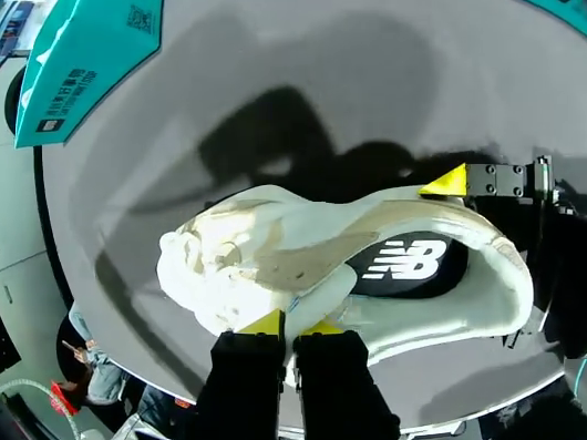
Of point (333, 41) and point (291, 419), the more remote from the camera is point (291, 419).
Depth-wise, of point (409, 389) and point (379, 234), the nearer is point (379, 234).
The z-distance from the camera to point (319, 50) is 0.16 metres.
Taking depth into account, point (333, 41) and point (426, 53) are 0.08 metres apart.
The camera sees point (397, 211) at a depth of 0.12 metres.
